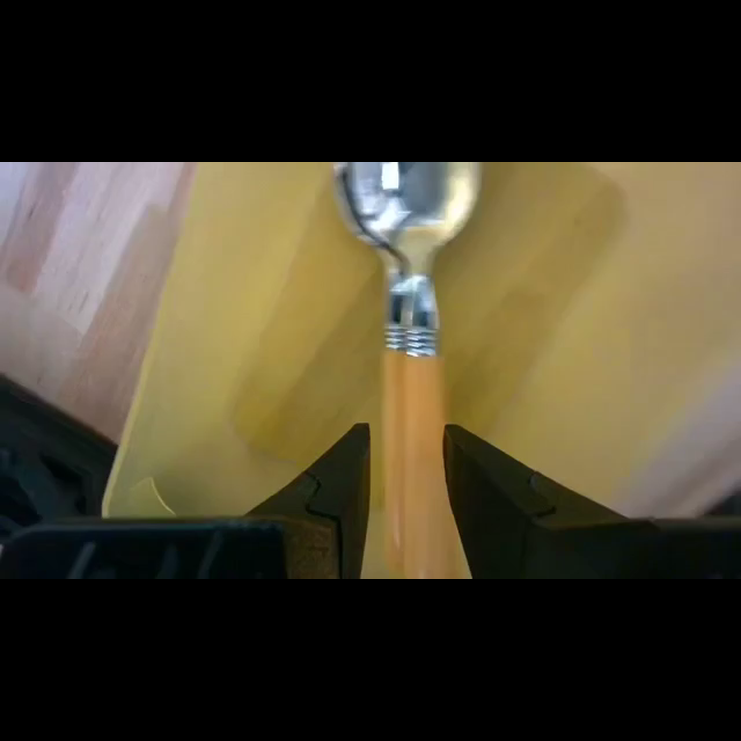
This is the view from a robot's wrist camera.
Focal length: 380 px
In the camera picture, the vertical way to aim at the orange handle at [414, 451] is down.
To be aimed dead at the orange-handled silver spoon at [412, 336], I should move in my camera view up.
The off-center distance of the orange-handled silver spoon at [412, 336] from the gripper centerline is 0.3 cm right.
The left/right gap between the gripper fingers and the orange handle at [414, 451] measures 0.3 cm right.
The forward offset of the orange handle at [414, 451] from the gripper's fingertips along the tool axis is 1.3 cm.
